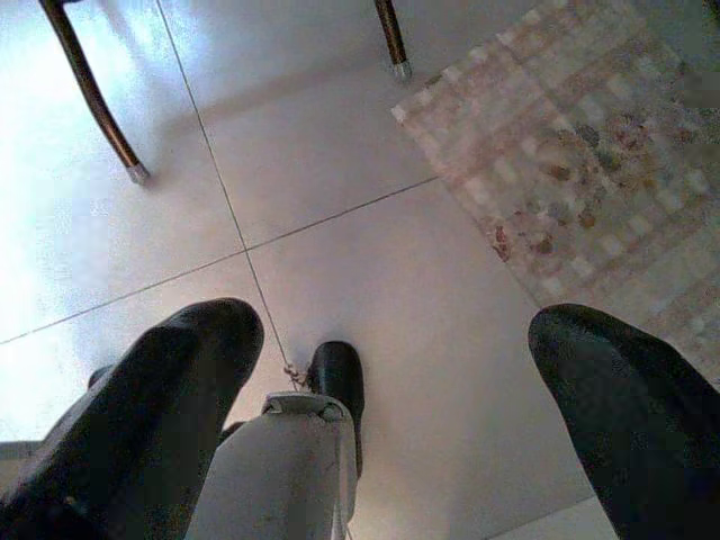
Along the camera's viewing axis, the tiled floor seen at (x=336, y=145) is 0.65 metres out.
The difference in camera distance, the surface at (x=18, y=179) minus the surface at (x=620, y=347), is 0.57 metres.
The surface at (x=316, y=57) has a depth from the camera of 0.66 metres.
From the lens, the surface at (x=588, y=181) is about 0.65 metres away.
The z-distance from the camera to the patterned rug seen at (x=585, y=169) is 0.65 metres.
